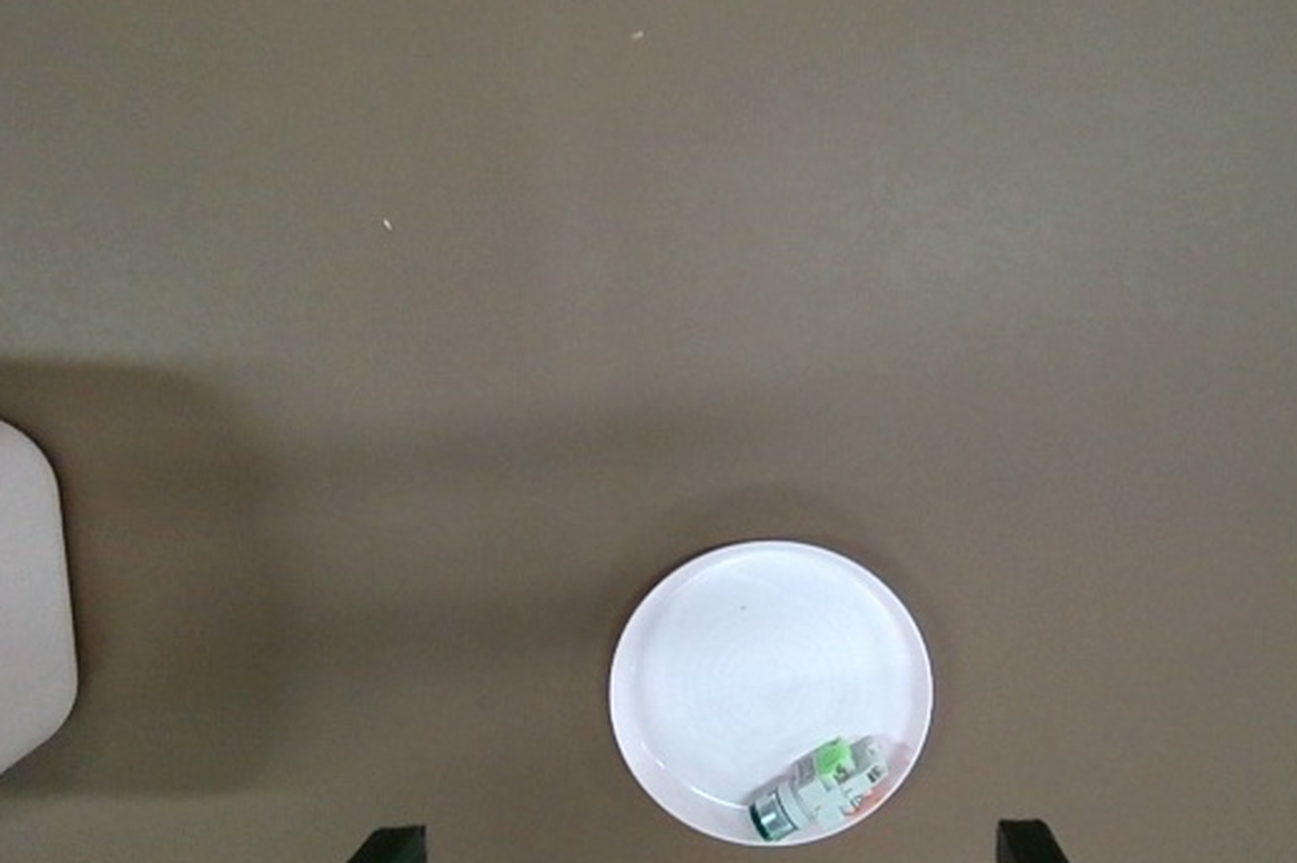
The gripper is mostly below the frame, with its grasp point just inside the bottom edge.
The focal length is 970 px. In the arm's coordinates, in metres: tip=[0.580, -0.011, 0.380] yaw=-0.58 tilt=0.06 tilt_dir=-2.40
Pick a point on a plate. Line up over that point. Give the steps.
Plate: pixel (749, 664)
Where the gripper would land: (759, 479)
Gap right in the image ≈ -0.008 m
Gap up in the image ≈ -0.109 m
Image right, in the arm's axes = (cos(yaw), sin(yaw)) = (cos(-0.58), sin(-0.58)) = (0.836, -0.548)
Image up, in the arm's axes = (-sin(yaw), cos(yaw)) = (0.548, 0.836)
Move = gap right × image right + gap up × image up = -0.008 × (0.836, -0.548) + (-0.109) × (0.548, 0.836) = (-0.066, -0.087) m
Target = tip + move = (0.580, -0.011) + (-0.066, -0.087) = (0.514, -0.098) m
Length of the move = √((-0.066)² + (-0.087)²) = 0.109 m
Already lined up (within 0.02 m)? 0.109 ≥ 0.02, so no
